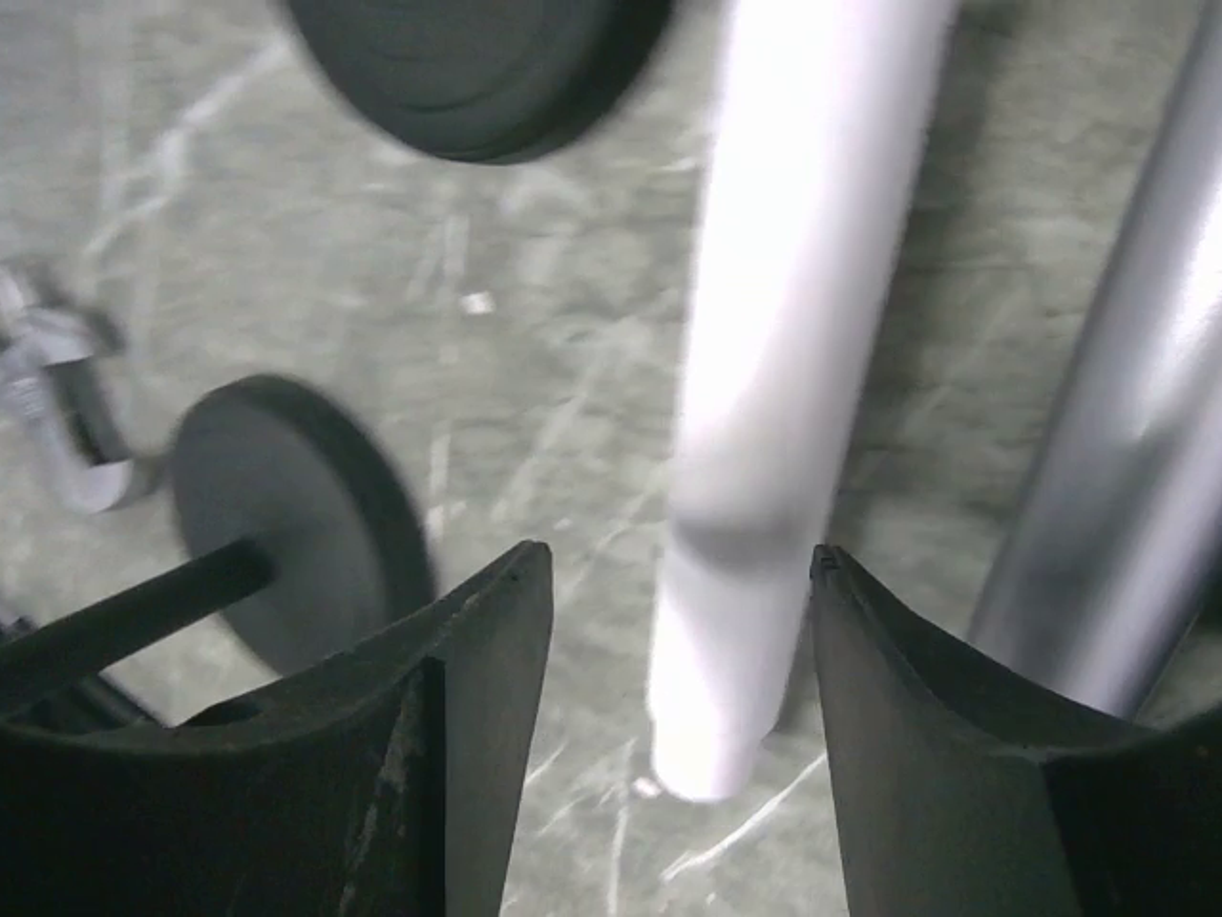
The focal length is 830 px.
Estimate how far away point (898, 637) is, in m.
0.096
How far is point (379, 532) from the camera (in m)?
0.240
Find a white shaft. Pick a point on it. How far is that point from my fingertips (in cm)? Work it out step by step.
Where the fingertips would meet: pixel (677, 559), depth: about 14.9 cm
White shaft: pixel (833, 62), depth: about 11.9 cm
Ahead = object depth - fingertip depth = 11.9 - 14.9 = -3.0 cm
Right of the fingertips: about 2.4 cm
Down from the fingertips: about -7.5 cm
Distance = sqrt(ahead^2 + right^2 + down^2) = sqrt((-3.0)^2 + 2.4^2 + (-7.5)^2) = 8.4 cm
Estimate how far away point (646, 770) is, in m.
0.235
